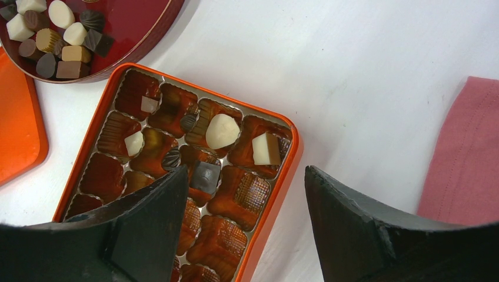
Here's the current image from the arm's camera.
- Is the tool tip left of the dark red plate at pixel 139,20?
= No.
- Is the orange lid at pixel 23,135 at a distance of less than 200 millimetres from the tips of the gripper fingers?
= No.
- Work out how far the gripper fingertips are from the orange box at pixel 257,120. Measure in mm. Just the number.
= 68
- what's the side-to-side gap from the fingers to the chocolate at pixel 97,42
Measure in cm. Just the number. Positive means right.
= -17.4
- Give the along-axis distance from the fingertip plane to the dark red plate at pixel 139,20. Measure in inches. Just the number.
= 8.7
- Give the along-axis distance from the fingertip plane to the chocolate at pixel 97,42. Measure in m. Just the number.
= 0.194
